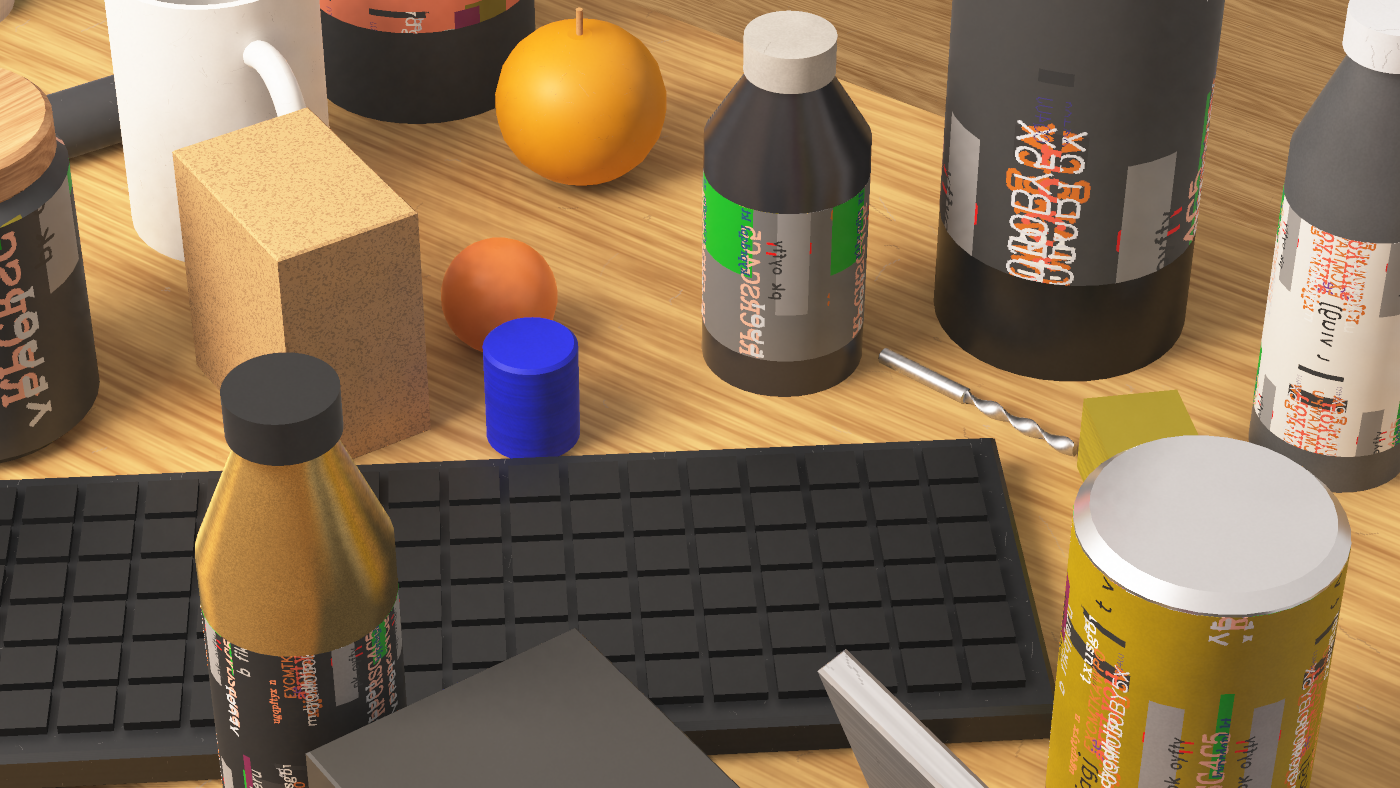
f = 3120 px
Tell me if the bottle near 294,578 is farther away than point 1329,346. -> No
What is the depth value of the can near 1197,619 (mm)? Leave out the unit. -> 809
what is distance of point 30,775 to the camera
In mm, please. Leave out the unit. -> 897
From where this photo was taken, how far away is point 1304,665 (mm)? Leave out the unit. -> 829
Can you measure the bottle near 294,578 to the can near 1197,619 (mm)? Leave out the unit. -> 233
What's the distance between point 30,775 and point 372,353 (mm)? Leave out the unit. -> 185
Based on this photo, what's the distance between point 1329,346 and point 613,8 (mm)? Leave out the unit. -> 387
